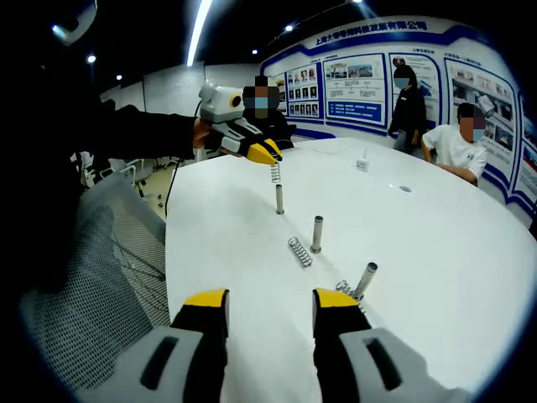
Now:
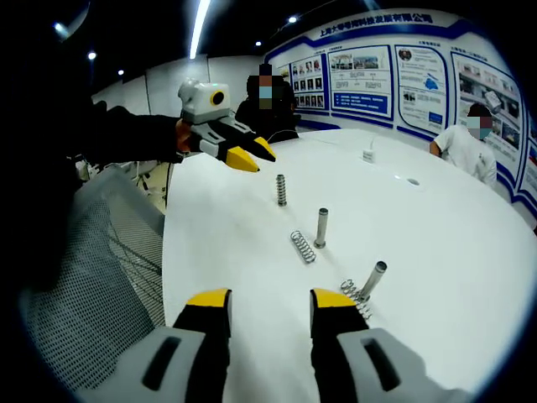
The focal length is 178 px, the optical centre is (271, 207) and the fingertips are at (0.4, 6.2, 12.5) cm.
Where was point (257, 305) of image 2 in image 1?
[258, 306]
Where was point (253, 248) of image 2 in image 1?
[252, 253]
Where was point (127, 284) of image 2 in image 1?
[131, 289]
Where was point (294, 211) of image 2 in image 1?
[291, 220]
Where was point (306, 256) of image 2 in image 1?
[303, 260]
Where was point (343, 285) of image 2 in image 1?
[338, 285]
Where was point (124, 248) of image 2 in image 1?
[128, 254]
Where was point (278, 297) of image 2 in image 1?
[277, 299]
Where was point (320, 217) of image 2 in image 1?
[316, 225]
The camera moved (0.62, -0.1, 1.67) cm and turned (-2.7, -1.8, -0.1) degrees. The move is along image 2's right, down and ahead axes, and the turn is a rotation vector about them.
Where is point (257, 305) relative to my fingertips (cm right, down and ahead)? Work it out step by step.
Same point in image 1: (258, 306)
Lens distortion: too large to triangulate
Depth: about 16.8 cm
Right of the camera: about -1.5 cm
Down from the camera: about 10.4 cm
From the fingertips = (right, down, depth) - fingertips = (-1.5, 10.4, 16.8) - (0.4, 6.2, 12.5) = (-1.9, 4.2, 4.3) cm
Would the fingertips close on that exact spot? no
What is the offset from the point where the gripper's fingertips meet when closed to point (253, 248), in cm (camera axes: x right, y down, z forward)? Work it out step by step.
Same point in image 1: (252, 253)
Lens distortion: small
Corrected for the turn = (252, 253) rotated by (2.7, 1.8, 0.1) degrees = (258, 244)
Shift in x = 258 - 253 = 5 px, too small to triangulate
Depth: about 24.0 cm
Right of the camera: about -2.4 cm
Down from the camera: about 5.7 cm
From the fingertips = (right, down, depth) - fingertips = (-2.4, 5.7, 24.0) - (0.4, 6.2, 12.5) = (-2.8, -0.5, 11.5) cm
Would the fingertips close on that exact spot? no
